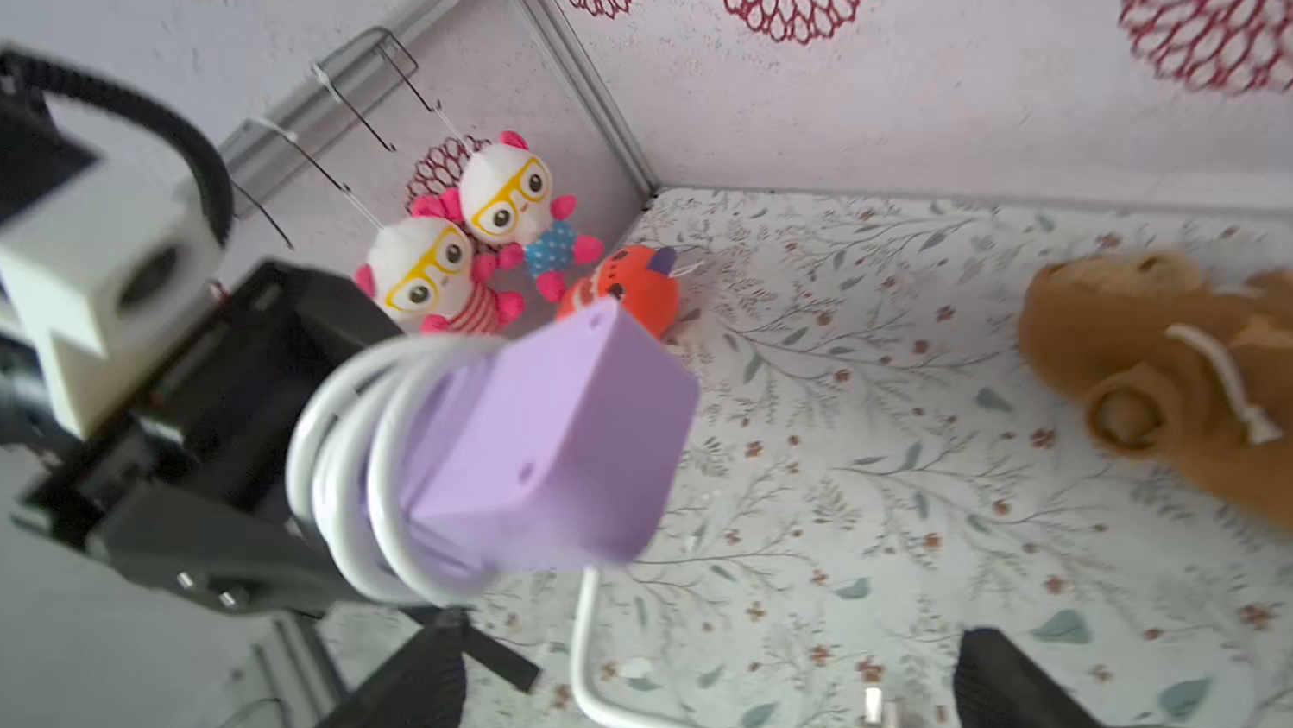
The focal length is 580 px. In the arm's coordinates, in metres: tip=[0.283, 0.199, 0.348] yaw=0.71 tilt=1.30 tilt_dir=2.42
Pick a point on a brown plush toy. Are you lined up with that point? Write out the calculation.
Brown plush toy: at (1285, 400)
Where the gripper would land, going straight down: below the image
Offset right in the image ≈ 0.208 m
Offset up in the image ≈ 0.161 m
Image right, in the arm's axes = (cos(yaw), sin(yaw)) = (cos(0.71), sin(0.71)) = (0.758, 0.652)
Image up, in the arm's axes = (-sin(yaw), cos(yaw)) = (-0.652, 0.758)
Move = offset right × image right + offset up × image up = 0.208 × (0.758, 0.652) + 0.161 × (-0.652, 0.758) = (0.053, 0.258) m
Target = tip + move = (0.283, 0.199) + (0.053, 0.258) = (0.336, 0.457) m
Length of the move = √(0.053² + 0.258²) = 0.263 m
Lined up (within 0.02 m)? 0.263 ≥ 0.02, so no
